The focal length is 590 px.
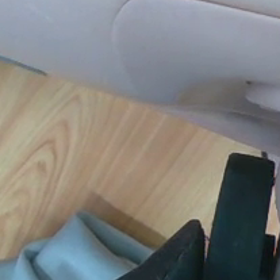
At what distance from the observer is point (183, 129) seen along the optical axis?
0.384 metres

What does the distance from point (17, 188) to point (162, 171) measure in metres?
0.108

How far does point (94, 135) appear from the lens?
0.411 metres

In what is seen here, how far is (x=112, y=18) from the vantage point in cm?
9.7

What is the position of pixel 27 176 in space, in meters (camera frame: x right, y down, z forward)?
(-0.072, 0.026, 0.436)

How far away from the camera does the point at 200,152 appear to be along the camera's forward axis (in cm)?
38.1

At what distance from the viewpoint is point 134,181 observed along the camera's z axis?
40.3cm

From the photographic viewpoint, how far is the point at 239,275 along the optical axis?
0.396 ft

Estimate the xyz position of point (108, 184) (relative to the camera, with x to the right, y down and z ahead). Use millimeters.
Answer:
(-19, 30, 411)

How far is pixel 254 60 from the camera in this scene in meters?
0.092

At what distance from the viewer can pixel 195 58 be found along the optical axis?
0.097 m

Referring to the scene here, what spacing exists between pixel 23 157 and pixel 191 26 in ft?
1.163

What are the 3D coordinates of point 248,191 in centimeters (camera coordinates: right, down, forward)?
(2.3, 1.1, 12.6)

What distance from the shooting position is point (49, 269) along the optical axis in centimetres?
39.0
